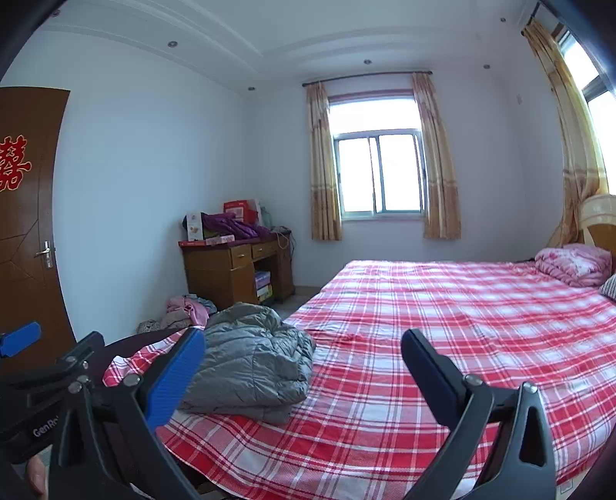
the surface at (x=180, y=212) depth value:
188.2 cm
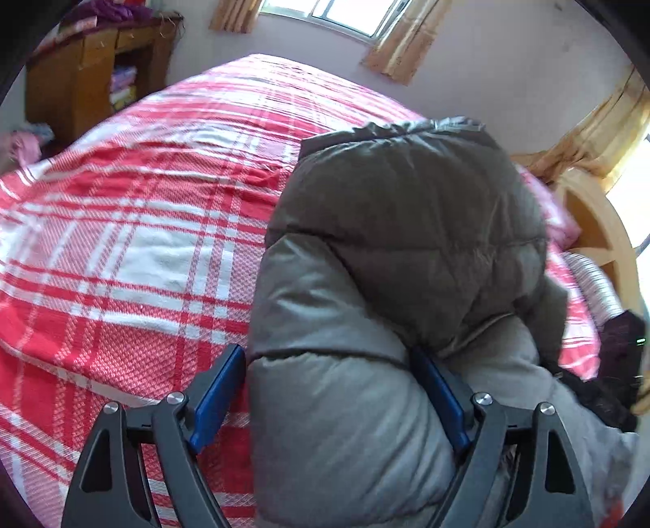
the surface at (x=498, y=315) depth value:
11.2 cm
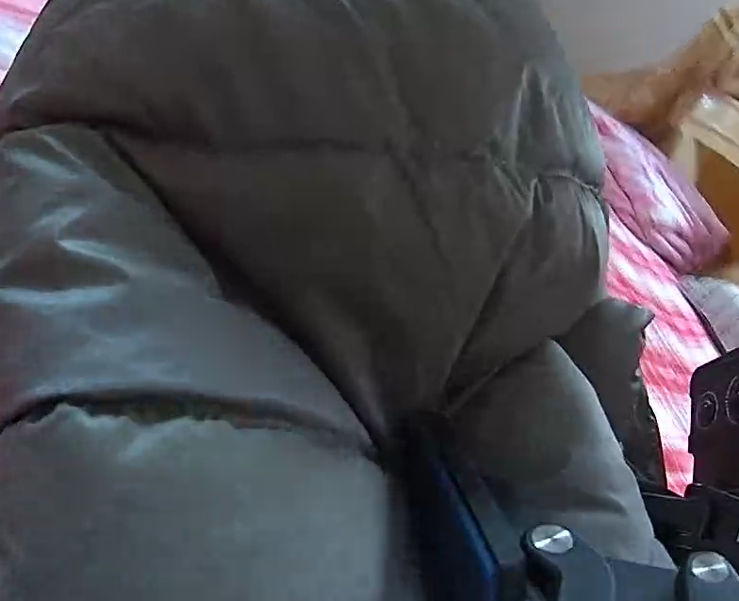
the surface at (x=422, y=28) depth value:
10.4 cm
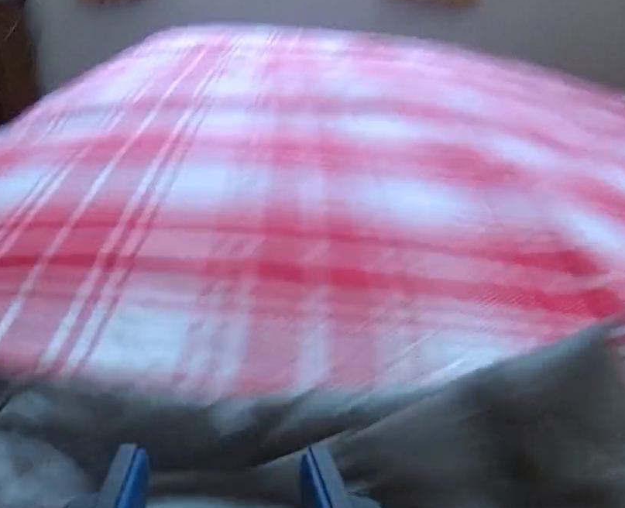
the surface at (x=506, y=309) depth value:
28.4 cm
